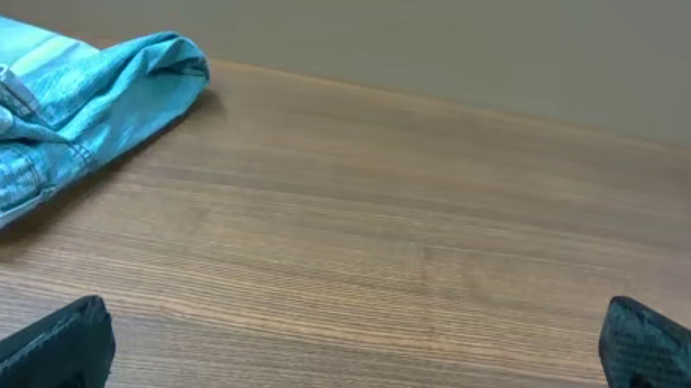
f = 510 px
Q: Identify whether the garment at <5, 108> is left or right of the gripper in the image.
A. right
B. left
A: B
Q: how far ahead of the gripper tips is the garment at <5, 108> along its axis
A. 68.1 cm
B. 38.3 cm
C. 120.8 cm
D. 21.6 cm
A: D
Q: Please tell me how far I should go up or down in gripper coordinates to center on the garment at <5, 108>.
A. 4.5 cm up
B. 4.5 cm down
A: B
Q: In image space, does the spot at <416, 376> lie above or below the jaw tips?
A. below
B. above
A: A
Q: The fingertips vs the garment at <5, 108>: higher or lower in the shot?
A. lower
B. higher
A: A
